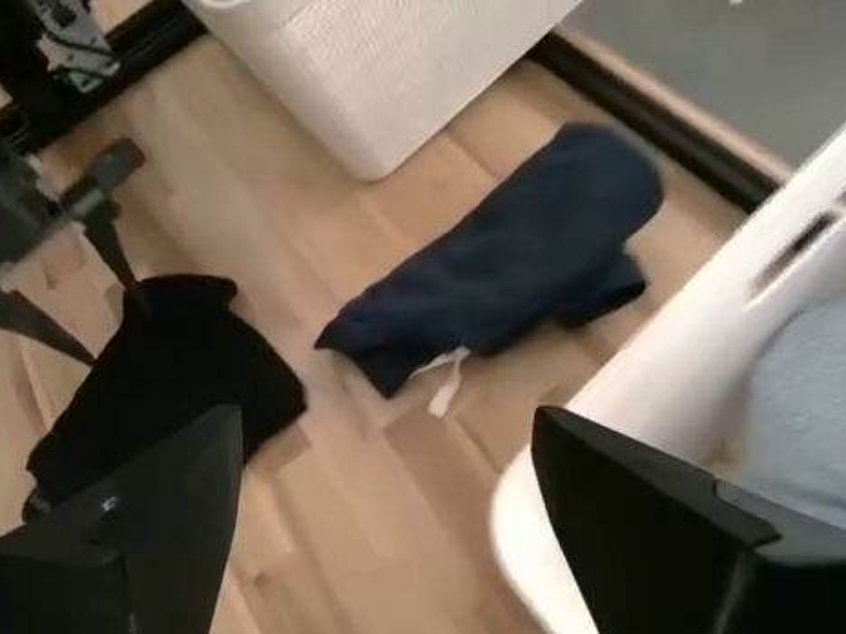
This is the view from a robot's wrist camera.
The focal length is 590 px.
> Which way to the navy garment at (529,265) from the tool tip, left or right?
right
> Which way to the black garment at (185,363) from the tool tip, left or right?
left
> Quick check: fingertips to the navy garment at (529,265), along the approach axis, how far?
248 millimeters
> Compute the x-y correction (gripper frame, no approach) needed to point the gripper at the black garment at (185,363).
left: 132 millimeters and down: 126 millimeters
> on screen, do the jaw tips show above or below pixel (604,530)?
above
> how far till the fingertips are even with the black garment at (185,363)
316 millimeters
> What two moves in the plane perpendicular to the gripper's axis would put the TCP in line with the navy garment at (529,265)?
right: 99 millimeters and down: 32 millimeters
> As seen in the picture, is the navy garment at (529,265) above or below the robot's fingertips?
above
